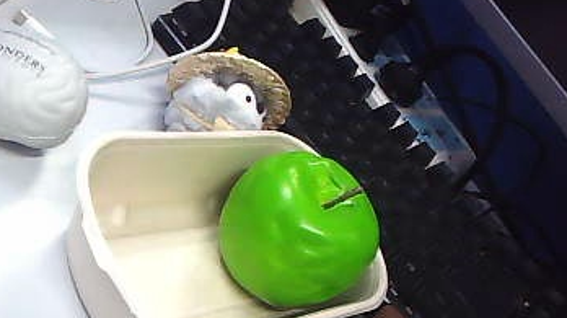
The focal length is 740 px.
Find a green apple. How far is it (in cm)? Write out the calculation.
Position in the image: (297, 230)
Edges: (254, 298), (340, 165)
Apparent size = sqrt((340 - 254)^2 + (298 - 165)^2) = 158 px
Physical size: about 8.4 cm
Depth = focal length * physical size / apparent size = 740 * 8.4 / 158 = 39.3 cm
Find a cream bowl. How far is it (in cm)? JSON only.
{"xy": [142, 258], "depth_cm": 37.6}
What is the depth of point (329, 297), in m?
0.38
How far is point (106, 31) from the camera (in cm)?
47.7
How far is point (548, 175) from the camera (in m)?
0.59
